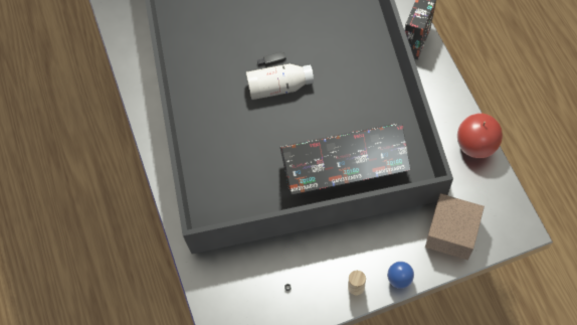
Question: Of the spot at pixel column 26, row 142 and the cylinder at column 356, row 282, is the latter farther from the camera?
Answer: no

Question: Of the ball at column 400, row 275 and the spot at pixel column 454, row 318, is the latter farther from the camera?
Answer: yes

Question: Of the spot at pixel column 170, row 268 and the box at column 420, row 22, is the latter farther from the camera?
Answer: no

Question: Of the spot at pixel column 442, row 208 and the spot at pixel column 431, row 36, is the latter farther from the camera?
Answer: yes

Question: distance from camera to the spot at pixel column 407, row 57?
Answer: 3.9 feet

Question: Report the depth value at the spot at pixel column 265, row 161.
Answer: 3.9 feet

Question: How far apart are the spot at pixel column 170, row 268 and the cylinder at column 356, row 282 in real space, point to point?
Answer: 3.8 feet

